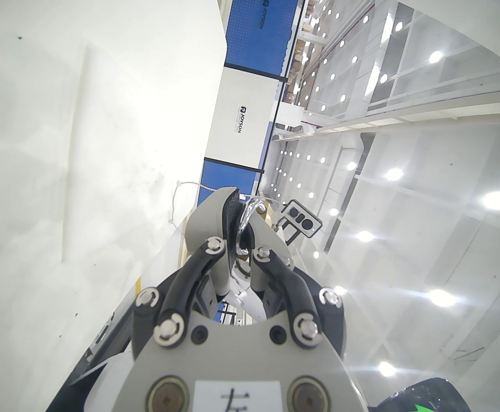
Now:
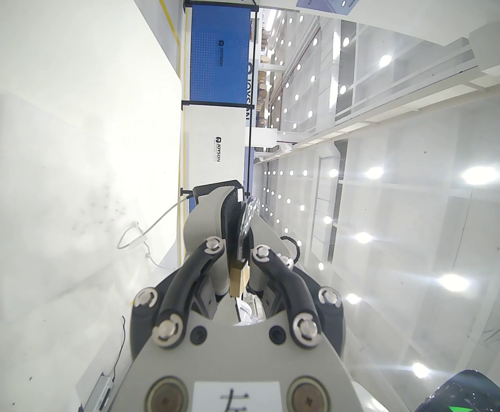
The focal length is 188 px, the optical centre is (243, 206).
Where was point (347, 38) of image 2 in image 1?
[400, 23]
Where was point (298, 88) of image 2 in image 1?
[336, 67]
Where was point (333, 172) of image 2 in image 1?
[351, 165]
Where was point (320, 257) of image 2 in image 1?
[318, 246]
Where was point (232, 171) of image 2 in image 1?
[250, 145]
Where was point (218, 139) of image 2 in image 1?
[243, 108]
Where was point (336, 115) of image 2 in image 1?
[369, 105]
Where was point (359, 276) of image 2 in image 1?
[351, 271]
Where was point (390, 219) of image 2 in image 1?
[396, 224]
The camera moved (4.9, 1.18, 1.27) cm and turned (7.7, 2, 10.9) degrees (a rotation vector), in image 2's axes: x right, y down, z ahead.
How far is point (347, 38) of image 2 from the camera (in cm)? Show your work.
In image 1: (400, 23)
Lens distortion: too large to triangulate
Depth by eye: about 671.7 cm
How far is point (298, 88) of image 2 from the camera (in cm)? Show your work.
In image 1: (336, 67)
Lens distortion: too large to triangulate
Depth by eye: about 929.5 cm
